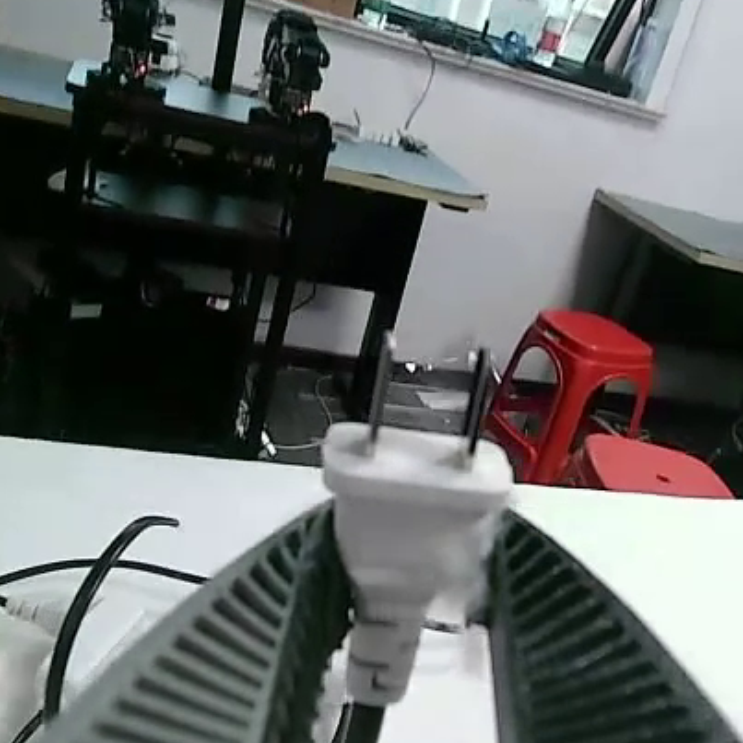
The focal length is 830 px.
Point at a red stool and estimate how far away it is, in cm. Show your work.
Location: (611, 461)
Edges: (570, 459), (711, 471)
Apparent size = √((711 - 570)² + (471 - 459)²) = 142 px
Real size ≈ 26.9 cm
Distance = focal length · real size / apparent size = 830 · 26.9 / 142 = 157.2 cm
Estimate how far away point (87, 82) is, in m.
1.110
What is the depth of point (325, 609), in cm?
10.9
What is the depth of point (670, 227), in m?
2.227
